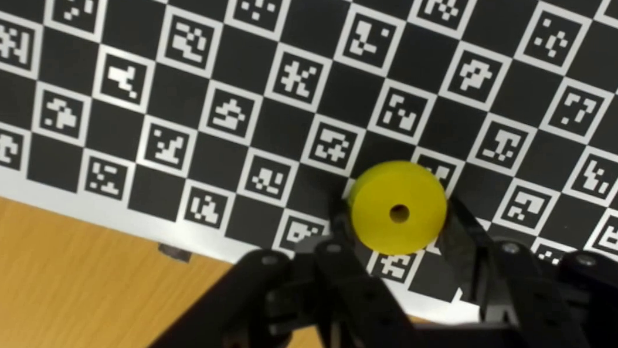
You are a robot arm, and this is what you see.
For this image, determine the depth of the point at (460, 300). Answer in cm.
18.1 centimetres
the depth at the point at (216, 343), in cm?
8.9 centimetres
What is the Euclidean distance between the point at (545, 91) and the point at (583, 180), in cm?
3.9 centimetres
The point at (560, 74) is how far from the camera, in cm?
14.9 centimetres
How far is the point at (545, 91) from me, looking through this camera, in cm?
15.1 centimetres
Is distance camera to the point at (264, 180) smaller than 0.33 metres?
yes
